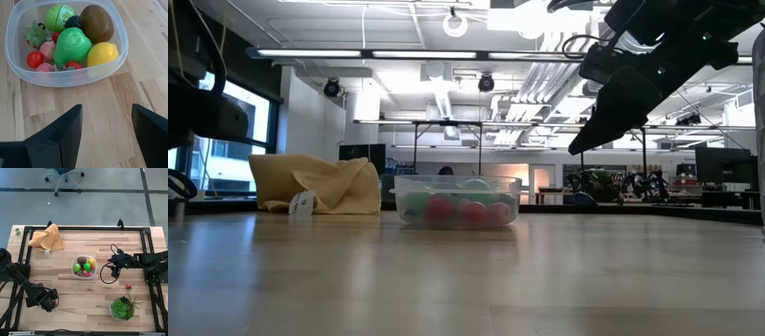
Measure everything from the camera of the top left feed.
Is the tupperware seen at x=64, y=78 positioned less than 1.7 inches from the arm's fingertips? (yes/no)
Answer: no
